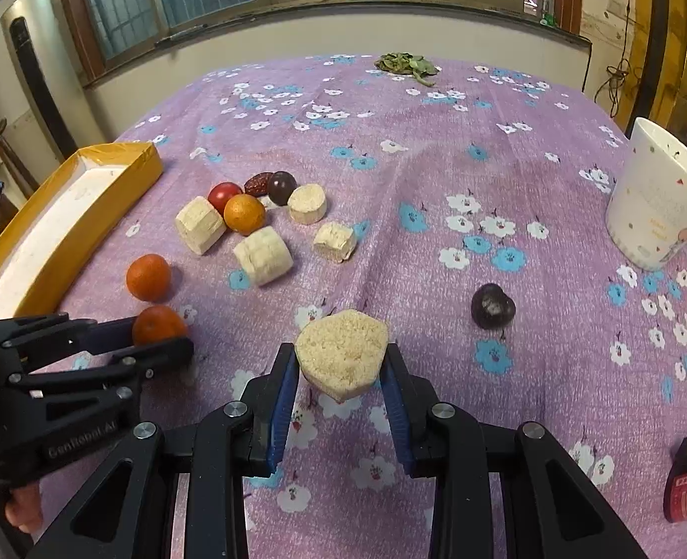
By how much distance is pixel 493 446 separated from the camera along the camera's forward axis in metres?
0.07

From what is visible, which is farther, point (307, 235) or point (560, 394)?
point (307, 235)

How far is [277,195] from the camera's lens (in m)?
0.23

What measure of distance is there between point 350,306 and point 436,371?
60 millimetres

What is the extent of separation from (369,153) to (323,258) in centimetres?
13.1

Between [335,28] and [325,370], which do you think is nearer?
[325,370]

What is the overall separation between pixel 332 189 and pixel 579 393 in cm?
22.9

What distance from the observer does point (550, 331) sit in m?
0.15

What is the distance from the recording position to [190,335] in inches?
6.75

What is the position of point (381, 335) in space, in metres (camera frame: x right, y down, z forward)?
(0.013, 0.019, 0.102)

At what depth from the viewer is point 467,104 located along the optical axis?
0.34 metres

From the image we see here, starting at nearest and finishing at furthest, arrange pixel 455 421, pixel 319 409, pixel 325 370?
pixel 455 421
pixel 325 370
pixel 319 409

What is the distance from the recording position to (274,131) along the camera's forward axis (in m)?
0.32

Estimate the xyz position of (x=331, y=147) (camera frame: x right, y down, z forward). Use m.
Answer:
(-0.012, -0.130, 0.284)

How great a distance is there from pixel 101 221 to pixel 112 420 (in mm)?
248

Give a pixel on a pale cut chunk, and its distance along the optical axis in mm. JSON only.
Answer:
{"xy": [342, 356], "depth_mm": 101}

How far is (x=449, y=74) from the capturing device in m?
0.42

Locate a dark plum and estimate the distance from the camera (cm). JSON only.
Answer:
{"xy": [492, 306], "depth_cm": 15.1}

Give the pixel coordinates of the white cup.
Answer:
[661,199]

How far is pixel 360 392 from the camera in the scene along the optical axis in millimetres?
98
